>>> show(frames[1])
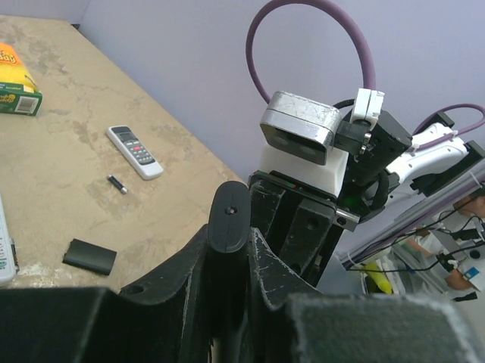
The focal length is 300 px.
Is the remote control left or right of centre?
left
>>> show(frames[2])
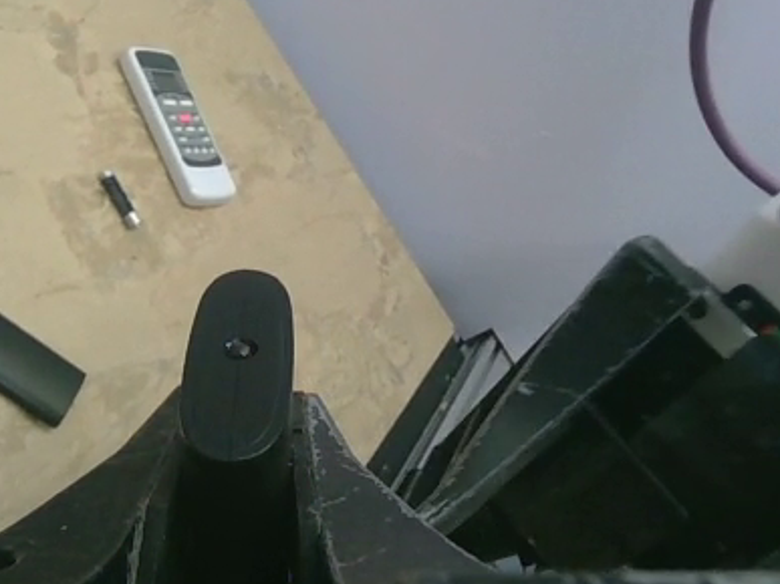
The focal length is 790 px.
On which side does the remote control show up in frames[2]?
left
